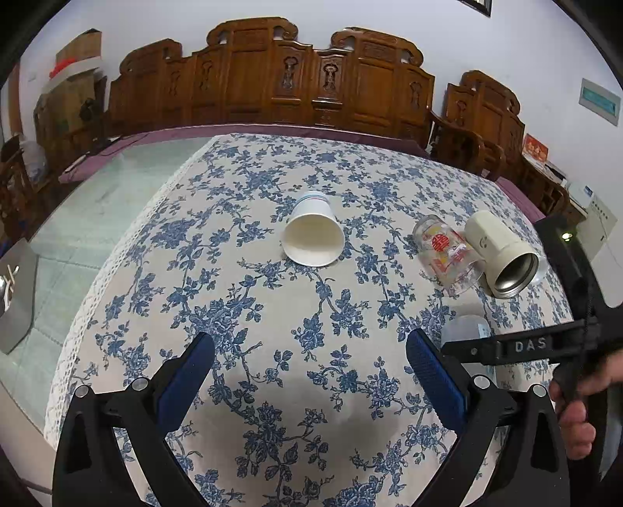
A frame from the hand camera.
<question>How far is the surface at [455, 135] from where the picture was taken? Measure in inches.</question>
<answer>32.0</answer>
<question>How far is the surface at [386, 230] from the surface at [267, 327]? Measure in inches.</question>
<answer>9.2</answer>
<question>Range to the surface at [272, 239]? Measure in inches.</question>
<answer>12.3</answer>
